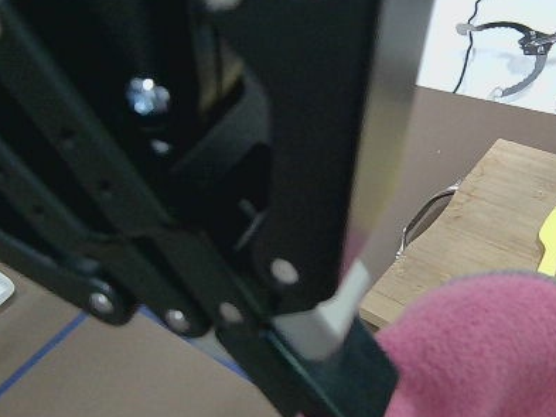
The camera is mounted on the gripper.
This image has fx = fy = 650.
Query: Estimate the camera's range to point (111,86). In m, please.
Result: 0.089 m or so.
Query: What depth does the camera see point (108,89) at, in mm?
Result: Looks like 88 mm.
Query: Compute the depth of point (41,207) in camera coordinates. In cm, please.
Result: I'd estimate 10.5 cm.
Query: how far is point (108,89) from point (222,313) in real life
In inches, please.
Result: It comes to 1.7 in.
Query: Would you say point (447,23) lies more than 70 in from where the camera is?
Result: No
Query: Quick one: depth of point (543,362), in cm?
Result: Point (543,362) sits about 16.8 cm away.
